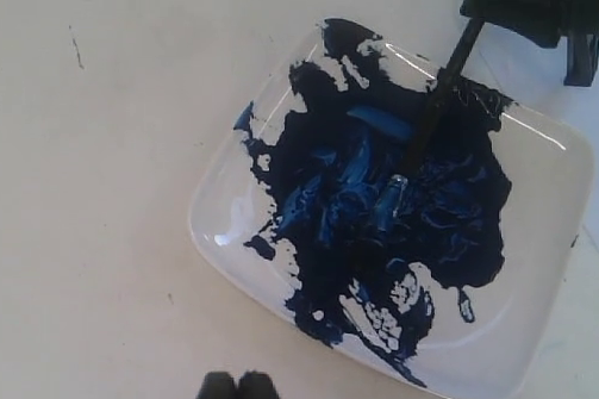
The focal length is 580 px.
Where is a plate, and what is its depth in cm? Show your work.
Pixel: (541, 238)
Endpoints: (233, 132), (557, 287)
Apparent size = √((557 - 233)² + (287 - 132)²) = 359 px
Real size ≈ 24.4 cm
Depth = focal length · real size / apparent size = 580 · 24.4 / 359 = 39.4 cm
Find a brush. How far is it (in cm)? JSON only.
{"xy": [440, 89], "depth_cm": 44.1}
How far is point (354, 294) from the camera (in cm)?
38.2
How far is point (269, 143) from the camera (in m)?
0.423
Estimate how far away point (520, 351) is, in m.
0.379
